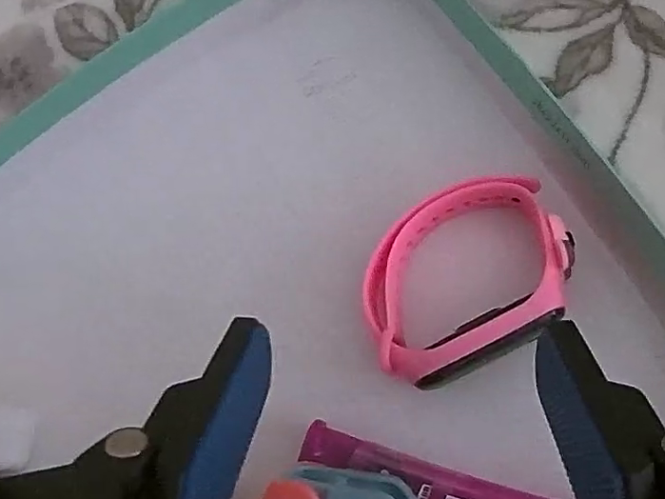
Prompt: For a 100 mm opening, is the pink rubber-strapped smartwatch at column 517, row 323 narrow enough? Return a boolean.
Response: True

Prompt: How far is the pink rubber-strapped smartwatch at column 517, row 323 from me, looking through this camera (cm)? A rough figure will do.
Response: 15 cm

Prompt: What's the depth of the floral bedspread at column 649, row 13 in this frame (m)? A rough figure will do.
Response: 0.21 m

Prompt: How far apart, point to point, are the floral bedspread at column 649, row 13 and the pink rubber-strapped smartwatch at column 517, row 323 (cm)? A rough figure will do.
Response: 13 cm

